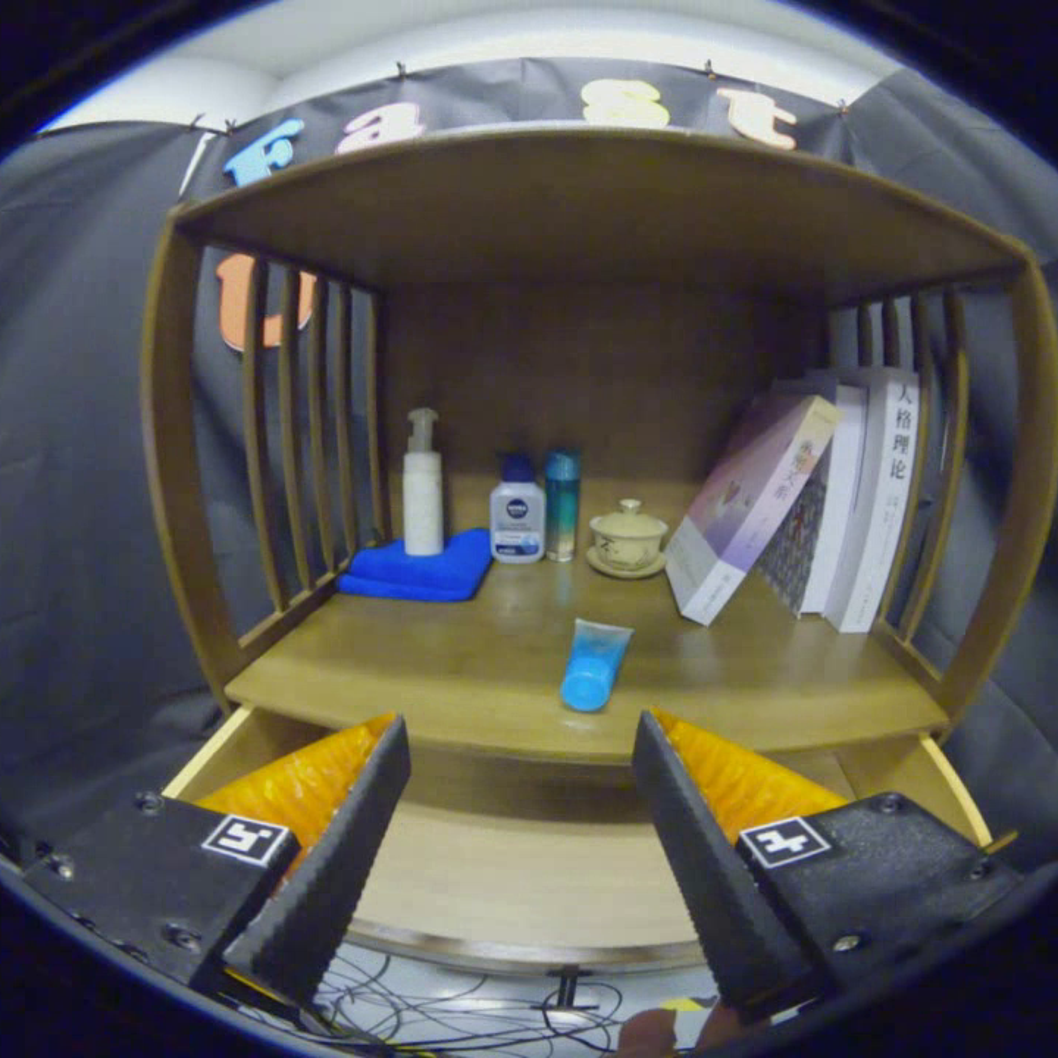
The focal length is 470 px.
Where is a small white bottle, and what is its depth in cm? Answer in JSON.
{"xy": [515, 512], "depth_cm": 51.4}
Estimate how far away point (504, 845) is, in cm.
26.5
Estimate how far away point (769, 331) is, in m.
0.454
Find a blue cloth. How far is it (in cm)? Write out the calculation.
Location: (437, 578)
Endpoints: (351, 565), (488, 565)
Apparent size = 488 - 351 = 137 px
True size ~ 14.0 cm
Depth = focal length * true size / apparent size = 470 * 14.0 / 137 = 48.0 cm
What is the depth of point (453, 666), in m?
0.329
